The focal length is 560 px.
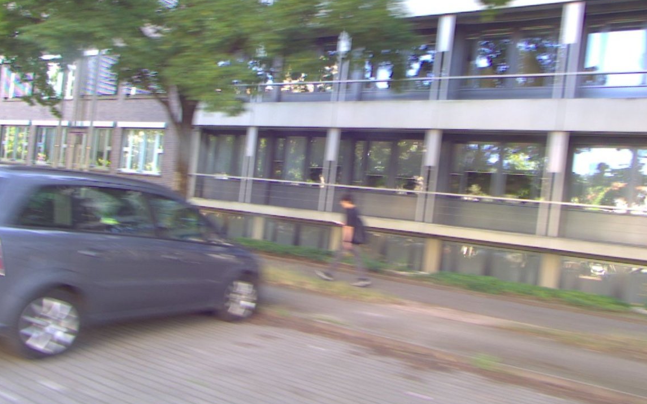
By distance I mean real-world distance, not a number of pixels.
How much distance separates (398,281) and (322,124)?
885cm

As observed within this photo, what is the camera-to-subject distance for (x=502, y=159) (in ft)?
58.7

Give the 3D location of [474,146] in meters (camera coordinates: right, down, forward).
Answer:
(4.97, -1.74, 18.38)

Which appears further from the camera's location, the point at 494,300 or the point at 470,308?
the point at 494,300

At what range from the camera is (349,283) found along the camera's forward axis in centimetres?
1125

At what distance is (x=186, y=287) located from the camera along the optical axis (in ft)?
20.0

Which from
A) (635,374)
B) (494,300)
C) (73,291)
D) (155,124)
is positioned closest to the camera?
(73,291)

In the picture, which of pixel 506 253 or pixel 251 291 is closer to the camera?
pixel 251 291

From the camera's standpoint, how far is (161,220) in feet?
19.0

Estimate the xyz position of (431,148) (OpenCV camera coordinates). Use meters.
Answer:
(3.44, -1.62, 17.87)

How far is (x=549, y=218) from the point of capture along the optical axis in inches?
661

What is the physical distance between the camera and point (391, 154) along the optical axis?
19.9 meters

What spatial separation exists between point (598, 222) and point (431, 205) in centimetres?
485

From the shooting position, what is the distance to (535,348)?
6.89 m

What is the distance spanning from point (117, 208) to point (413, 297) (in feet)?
19.9

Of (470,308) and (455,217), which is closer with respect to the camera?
(470,308)

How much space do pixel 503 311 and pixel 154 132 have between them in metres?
21.0

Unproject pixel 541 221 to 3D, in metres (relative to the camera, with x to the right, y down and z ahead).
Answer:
(6.64, 0.59, 17.00)

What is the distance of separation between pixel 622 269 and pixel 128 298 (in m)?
14.7

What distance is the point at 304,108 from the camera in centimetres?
2055

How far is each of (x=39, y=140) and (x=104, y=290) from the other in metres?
30.4

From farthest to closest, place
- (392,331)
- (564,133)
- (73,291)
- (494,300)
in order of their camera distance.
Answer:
(564,133), (494,300), (392,331), (73,291)

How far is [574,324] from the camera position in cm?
913
